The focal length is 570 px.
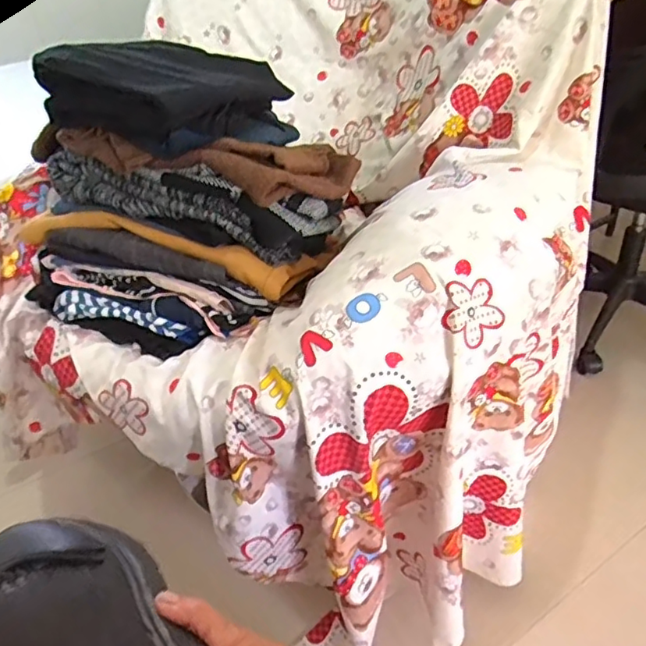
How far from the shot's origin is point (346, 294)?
619mm

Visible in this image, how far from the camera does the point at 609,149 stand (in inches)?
40.43

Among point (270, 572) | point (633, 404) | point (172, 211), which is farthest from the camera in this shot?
point (633, 404)

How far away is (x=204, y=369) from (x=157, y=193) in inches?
8.79

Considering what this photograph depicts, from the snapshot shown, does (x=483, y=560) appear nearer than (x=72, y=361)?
No

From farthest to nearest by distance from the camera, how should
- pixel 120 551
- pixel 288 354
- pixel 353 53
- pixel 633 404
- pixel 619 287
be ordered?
pixel 619 287 → pixel 633 404 → pixel 353 53 → pixel 288 354 → pixel 120 551

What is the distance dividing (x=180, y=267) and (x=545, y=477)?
2.643 feet

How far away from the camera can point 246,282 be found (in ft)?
2.28

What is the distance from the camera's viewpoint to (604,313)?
4.320 ft

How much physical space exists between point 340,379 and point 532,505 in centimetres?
64.6

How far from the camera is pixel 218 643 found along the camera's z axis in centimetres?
36.0

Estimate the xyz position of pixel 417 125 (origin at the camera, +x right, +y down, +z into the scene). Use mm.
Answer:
(142, -300, 865)

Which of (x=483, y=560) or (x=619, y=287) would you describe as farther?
(x=619, y=287)

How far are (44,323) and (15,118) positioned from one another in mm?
550

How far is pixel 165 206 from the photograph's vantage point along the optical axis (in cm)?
69.8

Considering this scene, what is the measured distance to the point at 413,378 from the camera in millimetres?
616

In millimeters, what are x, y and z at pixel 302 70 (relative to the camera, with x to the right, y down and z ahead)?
(-36, -434, 981)

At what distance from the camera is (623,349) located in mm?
1229

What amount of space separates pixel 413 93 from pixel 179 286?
1.594 feet

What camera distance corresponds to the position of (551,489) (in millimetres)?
1089

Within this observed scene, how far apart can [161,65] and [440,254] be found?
0.39 m

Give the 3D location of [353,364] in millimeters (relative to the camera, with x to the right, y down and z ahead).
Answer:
(33, 44, 606)

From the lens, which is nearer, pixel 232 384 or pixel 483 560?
pixel 232 384
